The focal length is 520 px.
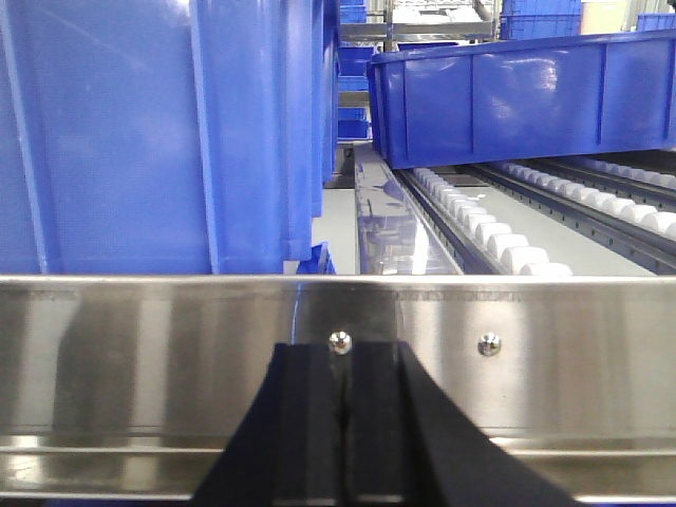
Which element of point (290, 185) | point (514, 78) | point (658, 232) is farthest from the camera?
point (514, 78)

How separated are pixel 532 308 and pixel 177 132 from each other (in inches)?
6.17

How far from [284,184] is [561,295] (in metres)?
0.12

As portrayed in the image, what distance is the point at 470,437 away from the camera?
0.08 meters

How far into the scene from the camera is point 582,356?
211mm

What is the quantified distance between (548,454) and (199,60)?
0.21 m

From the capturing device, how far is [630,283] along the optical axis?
0.21 metres

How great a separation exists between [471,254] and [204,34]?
267 mm

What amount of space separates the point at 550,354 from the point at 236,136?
0.15 metres

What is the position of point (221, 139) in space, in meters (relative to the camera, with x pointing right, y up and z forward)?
(-0.047, 0.038, 0.210)

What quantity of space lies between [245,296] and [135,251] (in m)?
0.05

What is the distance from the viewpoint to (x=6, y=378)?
214 mm

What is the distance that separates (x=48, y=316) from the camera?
21.1cm

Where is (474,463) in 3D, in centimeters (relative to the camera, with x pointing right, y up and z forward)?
(1.9, -3.1, 7.2)

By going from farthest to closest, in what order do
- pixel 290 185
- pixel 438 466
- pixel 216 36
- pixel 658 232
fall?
pixel 658 232 → pixel 290 185 → pixel 216 36 → pixel 438 466

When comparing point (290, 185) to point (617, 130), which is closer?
point (290, 185)

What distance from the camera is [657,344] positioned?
0.689 feet

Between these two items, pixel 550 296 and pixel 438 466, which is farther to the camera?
pixel 550 296

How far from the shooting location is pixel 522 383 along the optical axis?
21.3cm

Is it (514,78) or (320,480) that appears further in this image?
(514,78)

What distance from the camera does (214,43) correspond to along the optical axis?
0.658 ft

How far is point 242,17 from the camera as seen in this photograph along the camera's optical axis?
20.0 cm

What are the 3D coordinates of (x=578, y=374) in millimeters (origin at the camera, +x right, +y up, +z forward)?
(96, -57, 212)
